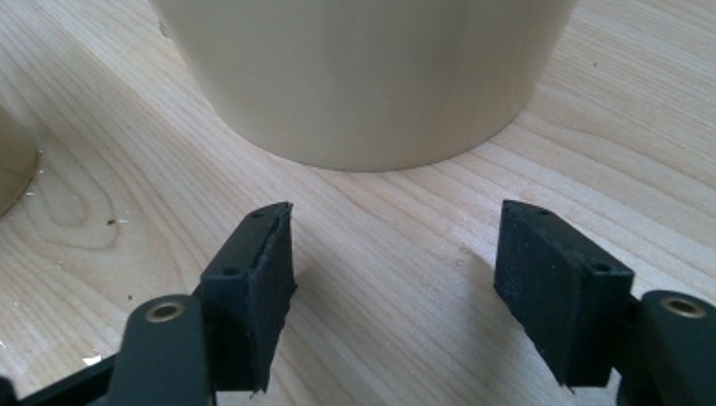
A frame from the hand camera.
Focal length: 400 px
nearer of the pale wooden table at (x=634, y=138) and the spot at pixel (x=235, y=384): spot at pixel (x=235, y=384)
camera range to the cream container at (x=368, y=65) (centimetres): 9.0
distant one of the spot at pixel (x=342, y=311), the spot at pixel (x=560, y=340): spot at pixel (x=342, y=311)
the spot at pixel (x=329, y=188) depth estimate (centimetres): 12.4
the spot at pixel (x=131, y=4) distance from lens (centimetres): 17.5
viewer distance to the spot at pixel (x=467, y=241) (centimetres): 11.4
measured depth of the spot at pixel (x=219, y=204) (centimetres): 12.1
